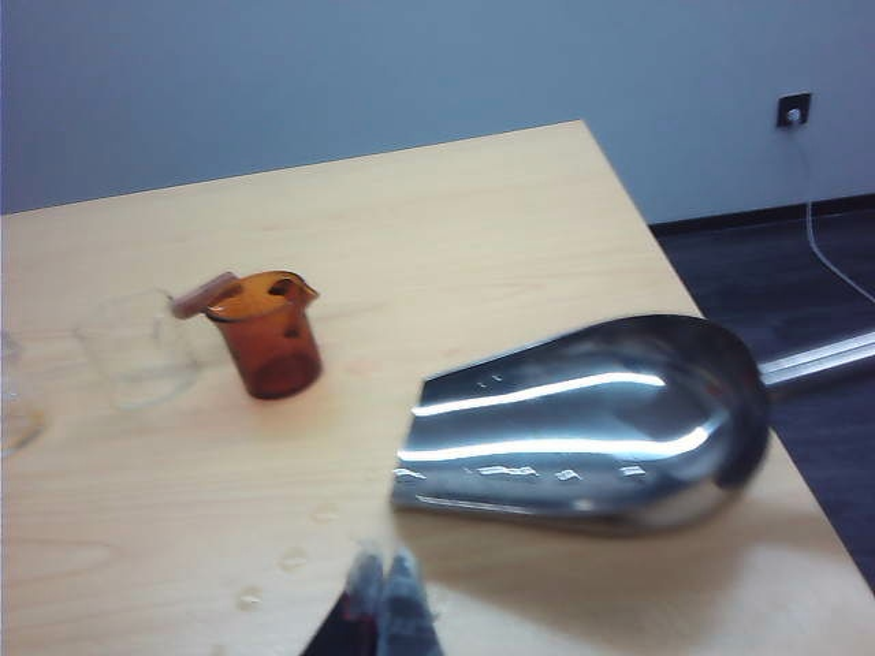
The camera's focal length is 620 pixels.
sideways alignment to the shiny scoop = Right by 0.073 metres
remaining end effector advance to the shiny scoop = 0.166 metres
